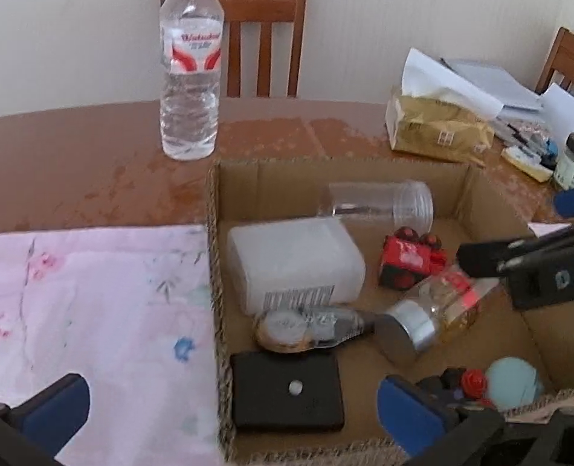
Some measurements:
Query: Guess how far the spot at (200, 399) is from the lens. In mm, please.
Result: about 265 millimeters
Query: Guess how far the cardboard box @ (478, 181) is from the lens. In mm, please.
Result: about 394 millimeters
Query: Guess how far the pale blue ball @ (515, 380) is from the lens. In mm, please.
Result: about 258 millimeters
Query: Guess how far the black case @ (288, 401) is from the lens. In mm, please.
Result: about 248 millimeters
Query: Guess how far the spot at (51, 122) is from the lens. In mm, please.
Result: about 541 millimeters
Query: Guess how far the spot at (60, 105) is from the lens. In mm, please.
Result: about 1165 millimeters
